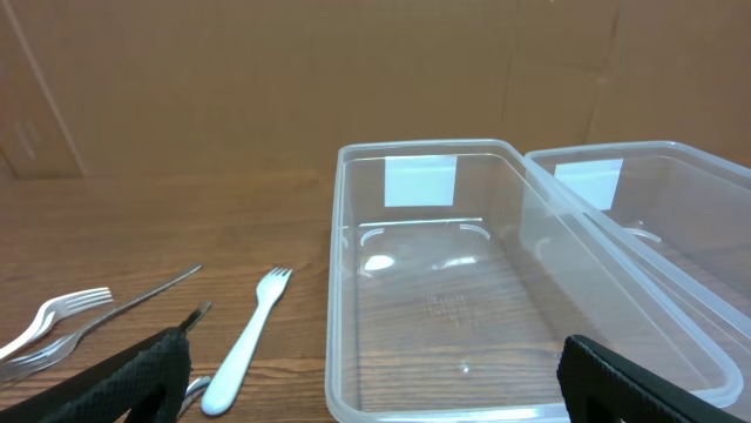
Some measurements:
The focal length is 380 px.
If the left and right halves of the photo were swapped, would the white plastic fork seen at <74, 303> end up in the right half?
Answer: yes
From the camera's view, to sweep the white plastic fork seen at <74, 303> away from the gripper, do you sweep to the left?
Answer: yes
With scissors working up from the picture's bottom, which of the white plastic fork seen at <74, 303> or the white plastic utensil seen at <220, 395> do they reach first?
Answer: the white plastic utensil
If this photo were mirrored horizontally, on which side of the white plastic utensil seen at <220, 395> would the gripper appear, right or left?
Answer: left
